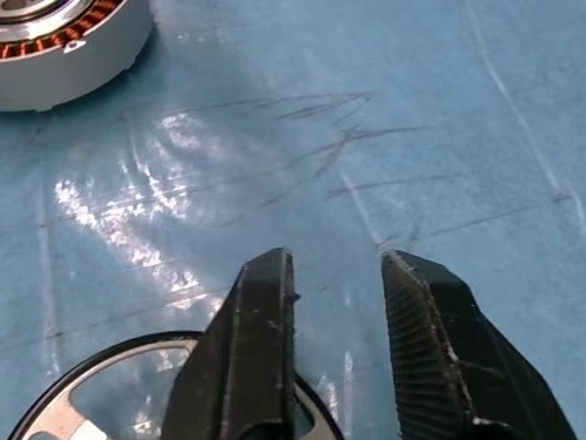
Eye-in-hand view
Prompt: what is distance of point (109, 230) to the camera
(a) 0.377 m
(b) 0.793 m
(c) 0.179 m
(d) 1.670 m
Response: c

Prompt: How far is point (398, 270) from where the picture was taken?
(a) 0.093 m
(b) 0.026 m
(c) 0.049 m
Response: a

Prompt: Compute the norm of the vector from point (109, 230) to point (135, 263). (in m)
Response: 0.015 m.

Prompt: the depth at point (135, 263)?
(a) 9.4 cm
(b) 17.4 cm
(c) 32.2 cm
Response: b

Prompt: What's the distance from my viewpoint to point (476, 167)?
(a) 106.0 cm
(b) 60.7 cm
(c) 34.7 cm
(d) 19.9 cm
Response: d

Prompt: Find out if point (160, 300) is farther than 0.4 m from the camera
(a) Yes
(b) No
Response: b

